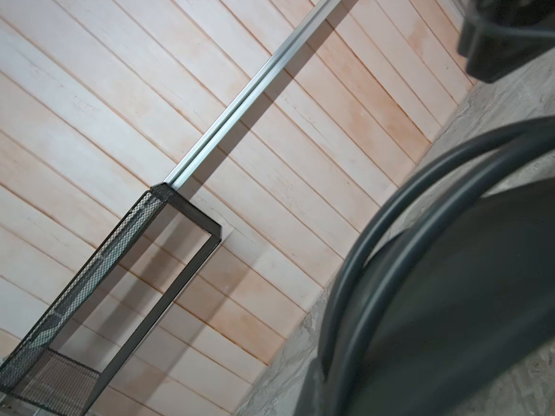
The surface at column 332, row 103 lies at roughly 702 mm from the camera.
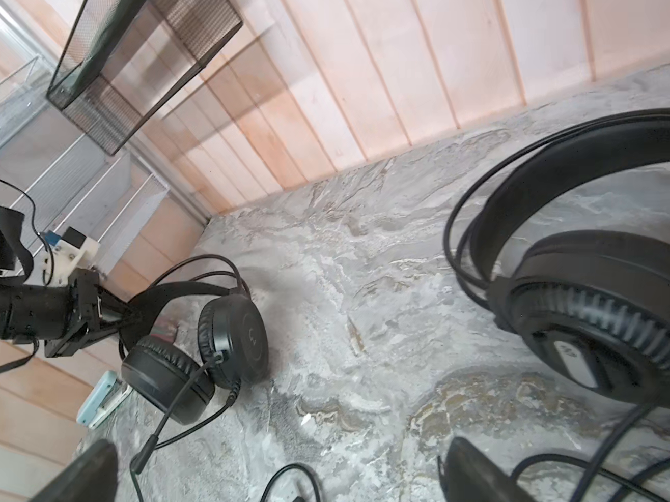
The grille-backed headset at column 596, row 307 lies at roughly 190 mm from the camera.
